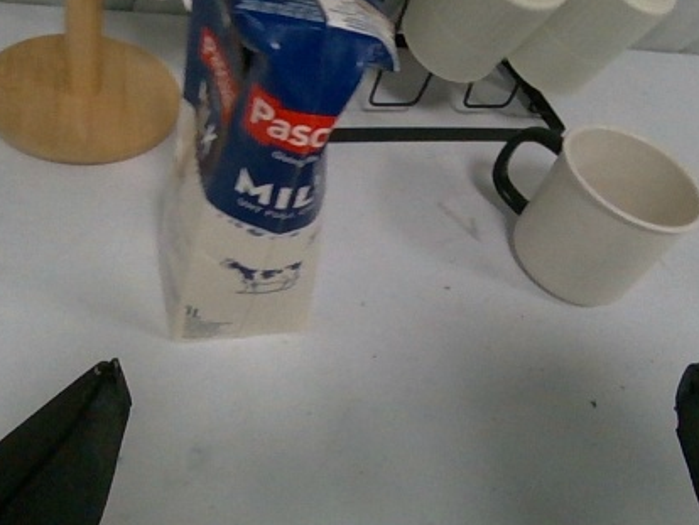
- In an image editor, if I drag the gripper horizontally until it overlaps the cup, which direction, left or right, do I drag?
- Right
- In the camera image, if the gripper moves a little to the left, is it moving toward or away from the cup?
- Away from
